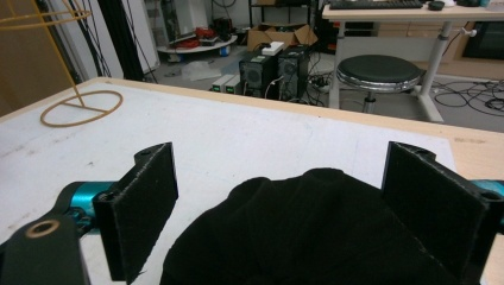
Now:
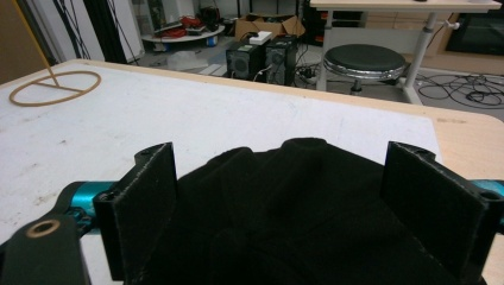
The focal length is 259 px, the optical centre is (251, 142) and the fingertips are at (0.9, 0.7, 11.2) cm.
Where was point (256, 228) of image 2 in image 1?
[283, 276]
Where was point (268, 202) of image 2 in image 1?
[292, 247]
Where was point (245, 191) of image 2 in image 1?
[270, 234]
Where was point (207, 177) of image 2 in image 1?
[233, 216]
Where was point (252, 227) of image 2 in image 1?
[279, 275]
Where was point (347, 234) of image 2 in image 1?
[367, 275]
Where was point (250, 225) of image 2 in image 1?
[277, 272]
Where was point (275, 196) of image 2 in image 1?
[299, 241]
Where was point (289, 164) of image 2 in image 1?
[310, 204]
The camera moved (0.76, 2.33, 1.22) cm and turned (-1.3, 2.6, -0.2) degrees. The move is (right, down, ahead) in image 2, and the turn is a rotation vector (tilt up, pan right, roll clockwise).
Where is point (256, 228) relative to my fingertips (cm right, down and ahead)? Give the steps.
Same point in image 1: (283, 276)
Lens distortion: small
With the camera's turn undone = (283, 276) rotated by (1.3, -2.6, 0.2) degrees = (270, 268)
Shift in y = 268 - 228 = 40 px
Pixels from centre = 268 - 142 = 126 px
Depth = (focal length * move down - pixels from centre * move ahead) / shift = (259 * 2.33 - 126 * 1.22) / 40 = (603.47 - 153.72) / 40 = 449.75 / 40 = 11.2 cm
Right of the camera = (x - centre x) * depth / focal length = (256 - 251) * 11.2 / 259 = 0.2 cm
Down from the camera = (y - centre y) * depth / focal length = (228 - 142) * 11.2 / 259 = 3.7 cm
Offset = (right, down, depth) - fingertips = (0.2, 3.7, 11.2) - (0.9, 0.7, 11.2) = (-0.7, 3.0, 0.0) cm
Would closing now pinch that exact spot? no
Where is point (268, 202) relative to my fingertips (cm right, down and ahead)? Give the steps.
Same point in image 1: (292, 247)
Lens distortion: small
With the camera's turn undone = (292, 247) rotated by (1.3, -2.6, 0.2) degrees = (279, 240)
Shift in y = 240 - 202 = 38 px
Pixels from centre = 240 - 142 = 98 px
Depth = (focal length * move down - pixels from centre * move ahead) / shift = (259 * 2.33 - 98 * 1.22) / 38 = (603.47 - 119.56) / 38 = 483.91 / 38 = 12.7 cm
Right of the camera = (x - centre x) * depth / focal length = (268 - 251) * 12.7 / 259 = 0.8 cm
Down from the camera = (y - centre y) * depth / focal length = (202 - 142) * 12.7 / 259 = 2.9 cm
Offset = (right, down, depth) - fingertips = (0.8, 2.9, 12.7) - (0.9, 0.7, 11.2) = (-0.1, 2.2, 1.5) cm
Would closing now pinch that exact spot? no
